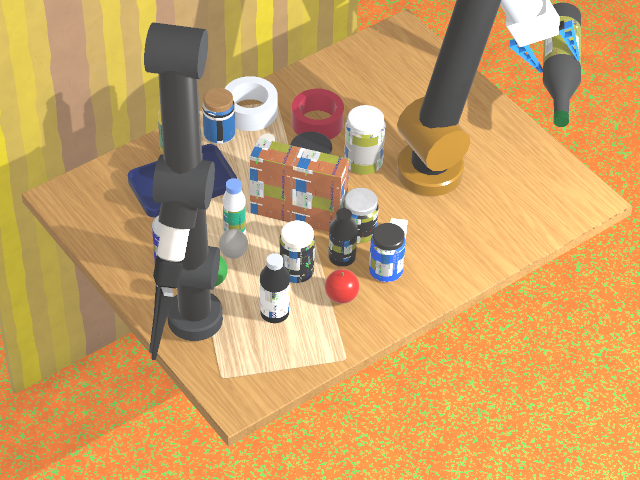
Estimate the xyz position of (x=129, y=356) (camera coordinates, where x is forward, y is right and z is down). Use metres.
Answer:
(4.421, -0.467, 0.285)

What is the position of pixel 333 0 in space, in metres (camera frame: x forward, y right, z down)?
(4.131, 0.031, -0.548)

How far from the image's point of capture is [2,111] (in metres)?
3.697

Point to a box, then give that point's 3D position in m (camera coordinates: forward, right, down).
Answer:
(297,183), at (3.468, -0.043, -0.109)

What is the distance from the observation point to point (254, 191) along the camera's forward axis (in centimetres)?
352.2

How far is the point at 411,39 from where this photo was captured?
3.926 metres

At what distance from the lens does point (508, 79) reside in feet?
16.753

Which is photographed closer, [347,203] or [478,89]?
[347,203]

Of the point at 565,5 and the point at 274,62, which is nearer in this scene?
the point at 565,5

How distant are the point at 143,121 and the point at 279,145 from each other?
609mm

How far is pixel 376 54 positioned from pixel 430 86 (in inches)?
16.91

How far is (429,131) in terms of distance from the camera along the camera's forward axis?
3.518 m

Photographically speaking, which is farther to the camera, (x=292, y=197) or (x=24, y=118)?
(x=24, y=118)

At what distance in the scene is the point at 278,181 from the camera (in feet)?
11.419

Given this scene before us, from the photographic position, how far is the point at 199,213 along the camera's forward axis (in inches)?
122.77

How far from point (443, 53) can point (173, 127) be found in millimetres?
763

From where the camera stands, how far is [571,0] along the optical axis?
210.18 inches

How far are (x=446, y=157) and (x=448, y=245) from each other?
6.88 inches
